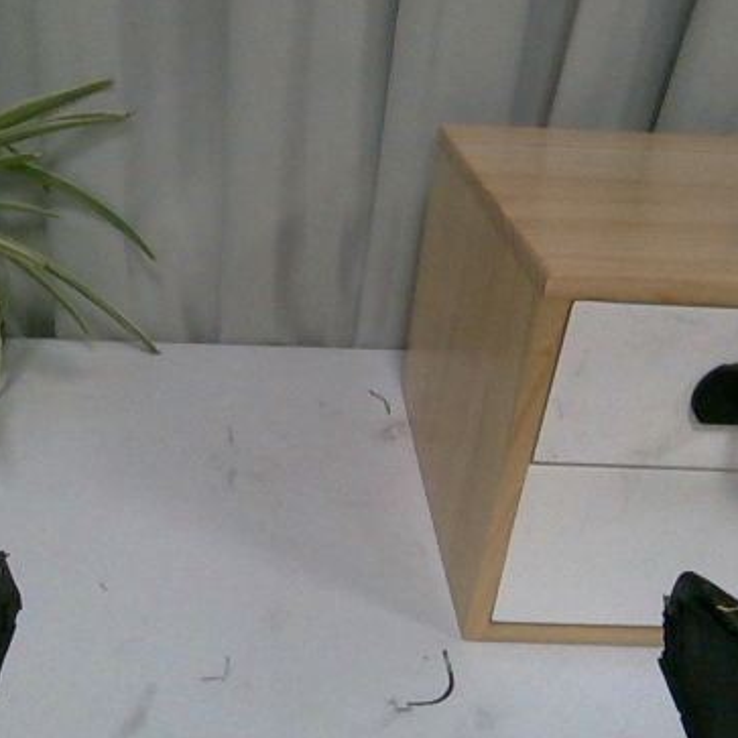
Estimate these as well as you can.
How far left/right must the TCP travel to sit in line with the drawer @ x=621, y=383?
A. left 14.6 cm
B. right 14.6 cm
B
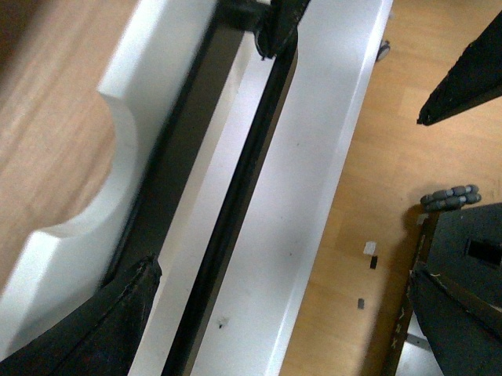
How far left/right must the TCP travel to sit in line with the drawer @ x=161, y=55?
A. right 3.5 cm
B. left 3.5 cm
B
